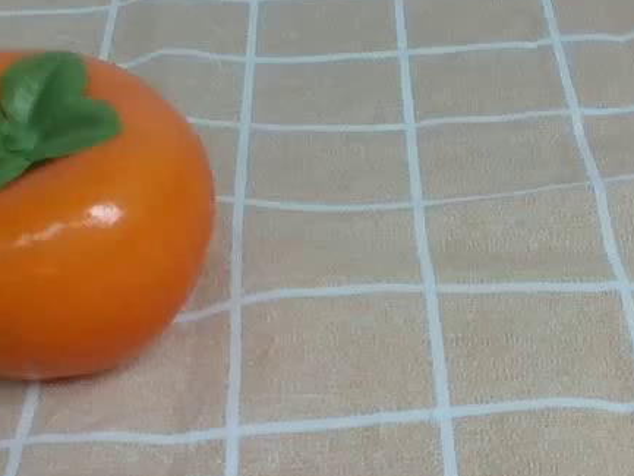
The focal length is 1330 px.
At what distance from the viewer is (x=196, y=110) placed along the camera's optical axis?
0.413m

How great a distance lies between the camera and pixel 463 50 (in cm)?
42.6

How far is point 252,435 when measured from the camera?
0.308 meters

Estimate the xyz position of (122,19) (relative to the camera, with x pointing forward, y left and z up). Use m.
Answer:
(0.459, 0.066, 0.074)

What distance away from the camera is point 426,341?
12.84 inches

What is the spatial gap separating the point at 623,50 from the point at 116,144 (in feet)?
0.611

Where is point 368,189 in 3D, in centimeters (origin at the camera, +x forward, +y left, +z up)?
(37.6, -1.5, 1.4)

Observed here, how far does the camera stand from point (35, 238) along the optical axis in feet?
0.951

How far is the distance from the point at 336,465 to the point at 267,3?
0.687 ft

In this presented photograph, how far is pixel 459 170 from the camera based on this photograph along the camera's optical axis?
1.241 ft

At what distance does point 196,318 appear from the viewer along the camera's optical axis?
340 millimetres

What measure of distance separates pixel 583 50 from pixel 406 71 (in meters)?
0.056

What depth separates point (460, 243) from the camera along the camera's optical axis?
13.94 inches

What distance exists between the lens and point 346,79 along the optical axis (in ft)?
1.378

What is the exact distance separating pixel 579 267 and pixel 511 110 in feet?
0.241

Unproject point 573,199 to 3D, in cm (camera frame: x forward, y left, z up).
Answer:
(36.5, -7.1, 1.0)

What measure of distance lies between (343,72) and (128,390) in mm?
145

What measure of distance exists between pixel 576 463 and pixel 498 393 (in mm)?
27
